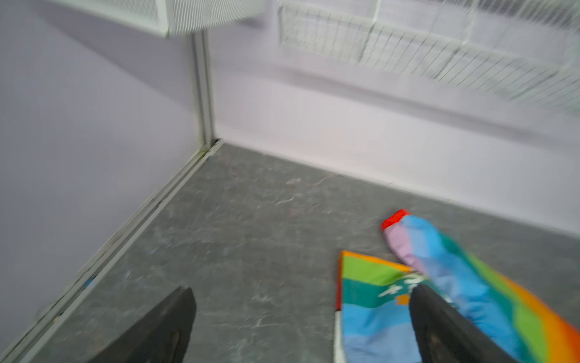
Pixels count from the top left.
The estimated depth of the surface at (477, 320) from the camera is 28.8 cm.
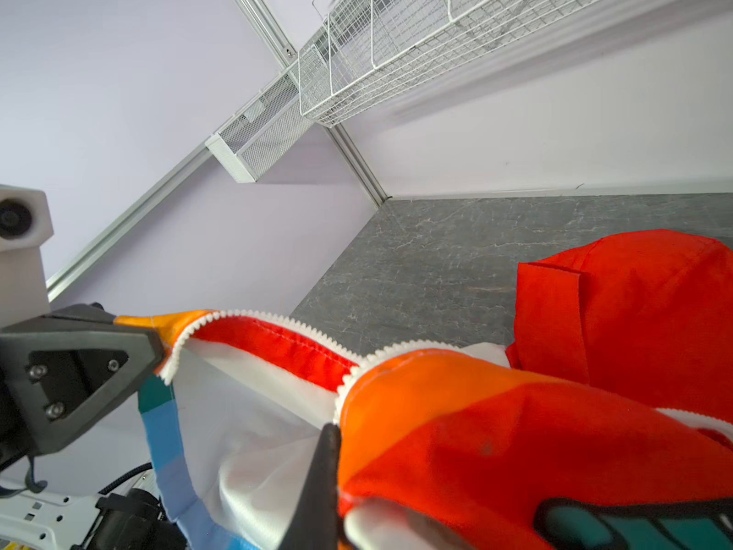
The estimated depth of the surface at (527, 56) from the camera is 42.5 cm.
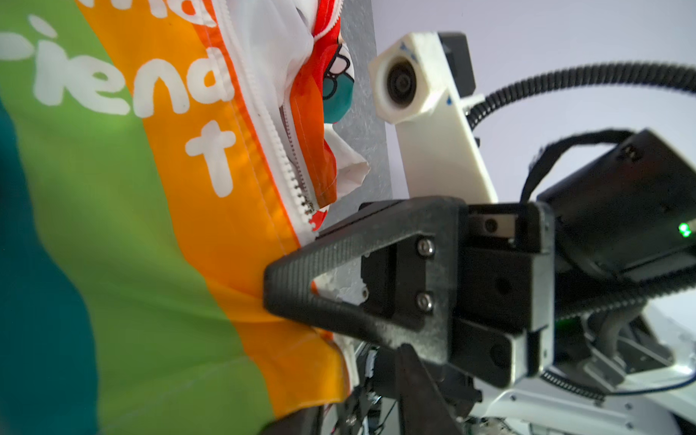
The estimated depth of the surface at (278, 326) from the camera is 8.0 cm.
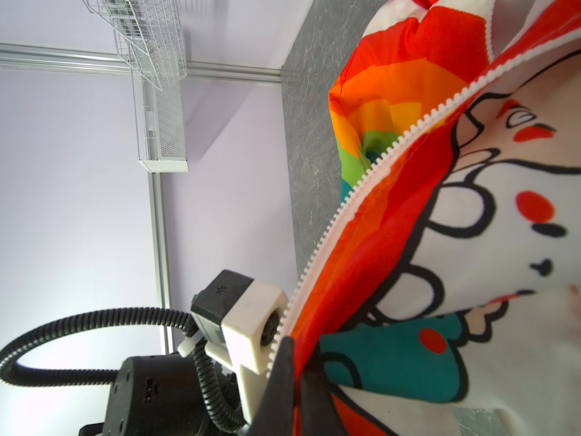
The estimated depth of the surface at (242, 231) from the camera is 76.3 cm.
